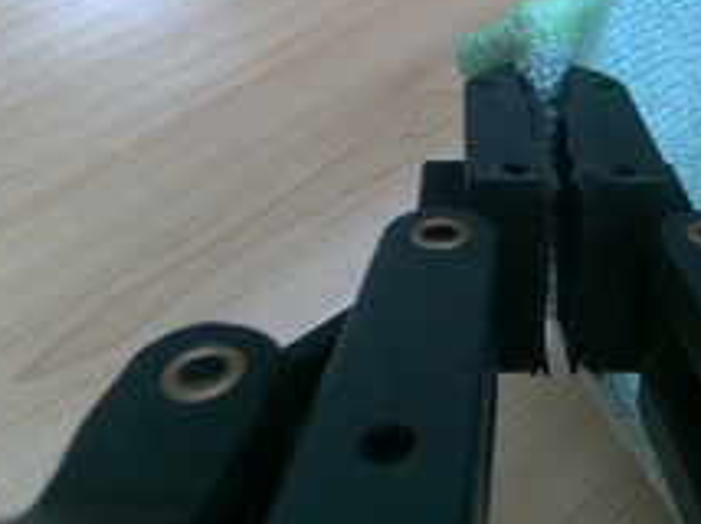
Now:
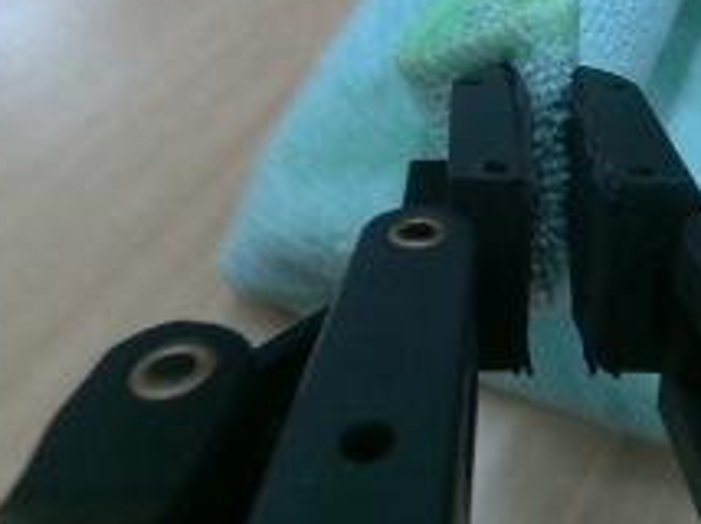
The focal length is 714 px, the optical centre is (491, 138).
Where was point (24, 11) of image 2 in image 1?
hidden
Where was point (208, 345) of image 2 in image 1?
on the gripper
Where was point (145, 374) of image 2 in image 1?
on the gripper
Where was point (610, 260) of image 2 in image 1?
on the gripper
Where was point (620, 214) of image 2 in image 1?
on the gripper
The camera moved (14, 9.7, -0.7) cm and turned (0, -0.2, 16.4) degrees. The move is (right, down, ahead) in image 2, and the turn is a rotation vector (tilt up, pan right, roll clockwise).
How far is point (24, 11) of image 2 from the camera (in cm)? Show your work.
Match in image 1: hidden, so can't triangulate
Depth ≈ 20.3 cm
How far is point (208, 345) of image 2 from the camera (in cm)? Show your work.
Match in image 1: it moves with the camera, so can't triangulate
Depth ≈ 5.9 cm
